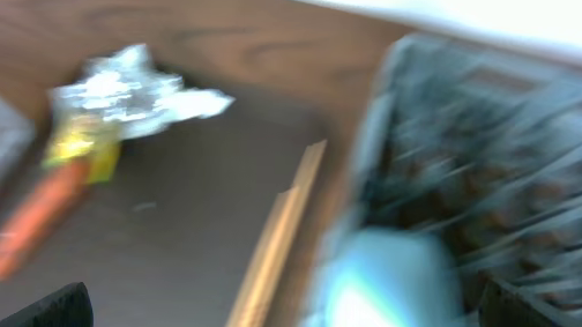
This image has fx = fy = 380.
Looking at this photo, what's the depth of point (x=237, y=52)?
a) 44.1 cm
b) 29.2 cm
a
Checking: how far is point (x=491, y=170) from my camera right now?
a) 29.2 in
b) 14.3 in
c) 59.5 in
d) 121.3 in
b
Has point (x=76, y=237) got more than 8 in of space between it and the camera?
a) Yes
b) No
a
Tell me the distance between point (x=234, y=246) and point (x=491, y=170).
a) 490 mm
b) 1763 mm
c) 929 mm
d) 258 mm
d
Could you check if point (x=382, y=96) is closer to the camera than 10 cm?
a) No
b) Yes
a
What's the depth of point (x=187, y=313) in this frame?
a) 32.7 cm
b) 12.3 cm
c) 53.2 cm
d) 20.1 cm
a
